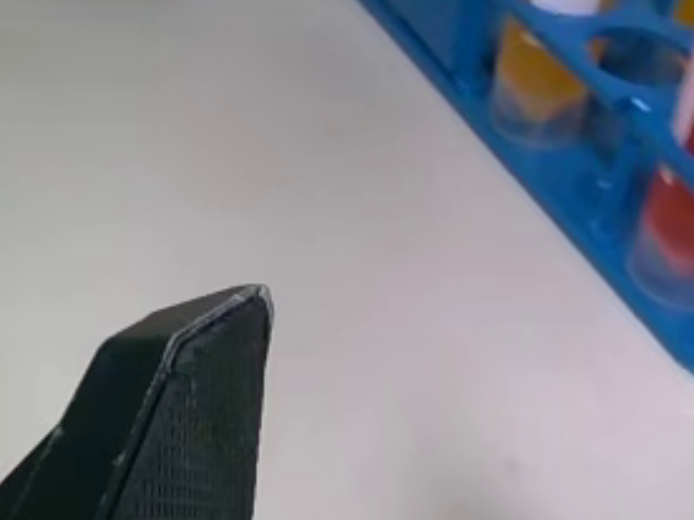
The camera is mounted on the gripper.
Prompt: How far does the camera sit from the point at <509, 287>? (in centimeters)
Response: Approximately 24.5 centimeters.

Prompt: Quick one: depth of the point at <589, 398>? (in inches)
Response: About 8.7 inches from the camera.

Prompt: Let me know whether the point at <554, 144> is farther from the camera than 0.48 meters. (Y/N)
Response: N

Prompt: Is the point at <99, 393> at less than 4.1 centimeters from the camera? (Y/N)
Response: N

